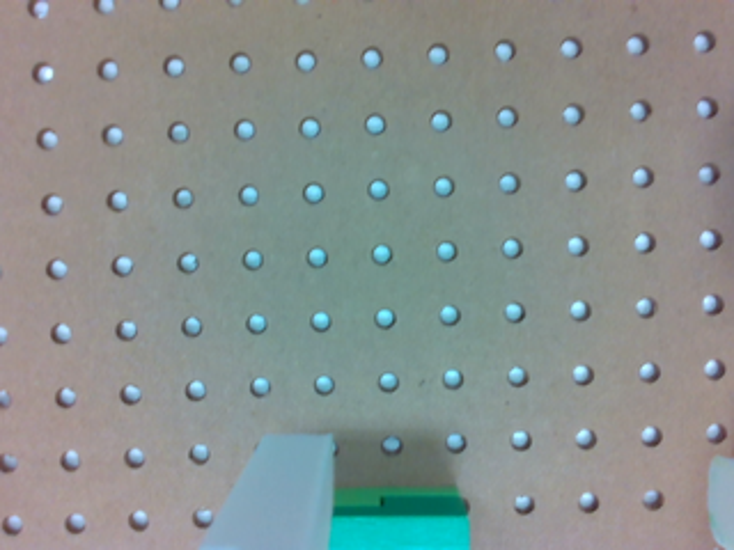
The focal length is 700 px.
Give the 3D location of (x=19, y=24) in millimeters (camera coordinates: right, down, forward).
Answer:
(-129, -92, 262)

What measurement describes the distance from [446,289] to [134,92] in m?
0.138

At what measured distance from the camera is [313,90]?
26.3 centimetres

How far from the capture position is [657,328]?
0.266 metres

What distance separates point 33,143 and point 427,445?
0.611 ft

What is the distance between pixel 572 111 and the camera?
26.3 centimetres

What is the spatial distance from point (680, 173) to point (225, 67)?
0.173 m

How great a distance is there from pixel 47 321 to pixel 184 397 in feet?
0.193

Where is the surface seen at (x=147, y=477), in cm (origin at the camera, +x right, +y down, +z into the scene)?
(-8.4, 7.8, 26.9)

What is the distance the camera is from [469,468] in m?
0.268

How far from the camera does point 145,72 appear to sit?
263 millimetres

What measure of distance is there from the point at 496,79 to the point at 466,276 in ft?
0.243

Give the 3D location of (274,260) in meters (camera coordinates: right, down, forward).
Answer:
(-0.036, -0.005, 0.265)

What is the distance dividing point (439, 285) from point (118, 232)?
122mm

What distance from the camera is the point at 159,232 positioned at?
0.870ft

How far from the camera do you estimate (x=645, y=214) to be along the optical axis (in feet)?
0.867

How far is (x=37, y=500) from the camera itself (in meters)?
0.270

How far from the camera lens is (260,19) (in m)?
0.262
